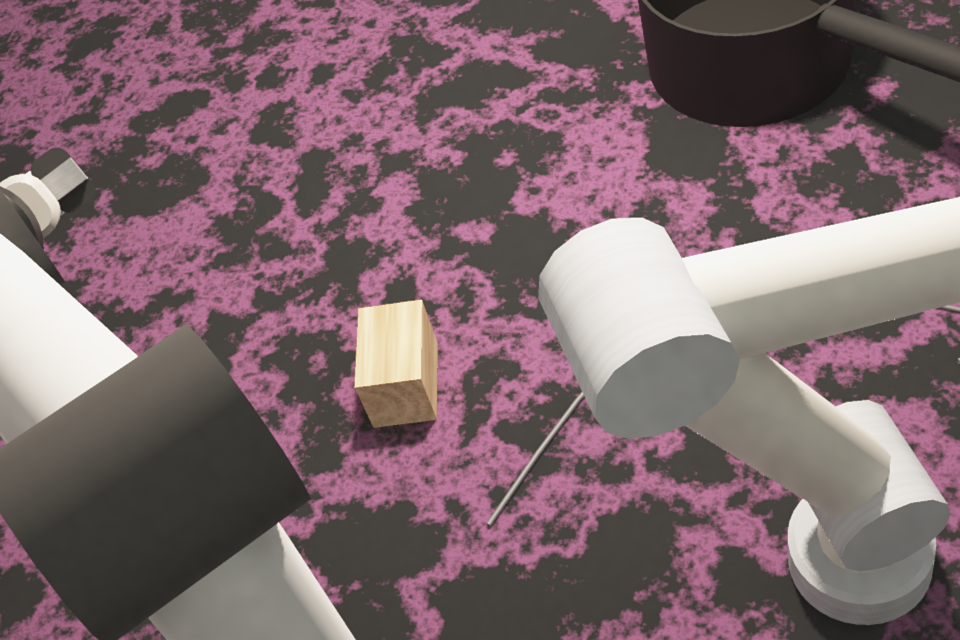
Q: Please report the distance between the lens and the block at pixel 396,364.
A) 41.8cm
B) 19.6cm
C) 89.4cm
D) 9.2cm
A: C) 89.4cm
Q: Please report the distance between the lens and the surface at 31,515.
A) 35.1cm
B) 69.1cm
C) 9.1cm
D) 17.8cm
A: A) 35.1cm
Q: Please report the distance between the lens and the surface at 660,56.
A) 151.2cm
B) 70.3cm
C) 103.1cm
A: C) 103.1cm
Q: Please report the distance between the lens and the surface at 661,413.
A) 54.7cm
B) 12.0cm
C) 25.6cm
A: A) 54.7cm
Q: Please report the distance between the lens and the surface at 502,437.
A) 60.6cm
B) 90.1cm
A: B) 90.1cm
